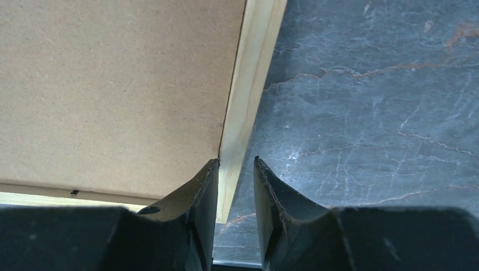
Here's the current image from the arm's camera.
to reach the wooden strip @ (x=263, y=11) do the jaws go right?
Yes.

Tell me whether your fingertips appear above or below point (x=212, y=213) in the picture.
The fingertips appear above point (x=212, y=213) in the picture.

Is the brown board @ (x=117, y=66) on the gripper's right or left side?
That's left.

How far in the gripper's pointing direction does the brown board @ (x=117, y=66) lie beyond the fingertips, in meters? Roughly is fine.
Around 0.02m forward.

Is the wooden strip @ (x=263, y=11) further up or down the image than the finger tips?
In the image, the wooden strip @ (x=263, y=11) appears further up.

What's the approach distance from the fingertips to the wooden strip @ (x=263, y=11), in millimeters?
About 26mm along the axis.

